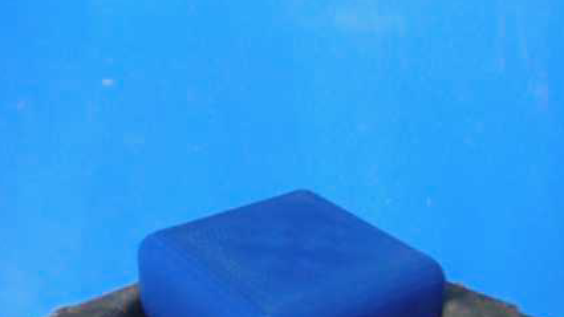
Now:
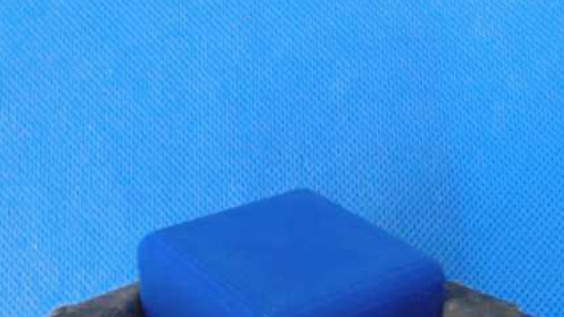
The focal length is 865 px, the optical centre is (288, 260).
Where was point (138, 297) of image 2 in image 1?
on the gripper
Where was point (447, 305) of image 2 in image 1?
on the gripper
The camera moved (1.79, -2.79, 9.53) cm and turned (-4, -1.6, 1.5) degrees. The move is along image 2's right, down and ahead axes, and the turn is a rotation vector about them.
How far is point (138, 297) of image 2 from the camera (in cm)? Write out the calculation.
In image 1: it moves with the camera, so can't triangulate
Estimated depth: about 14.3 cm
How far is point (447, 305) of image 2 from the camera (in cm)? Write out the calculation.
In image 1: it moves with the camera, so can't triangulate
Estimated depth: about 13.1 cm
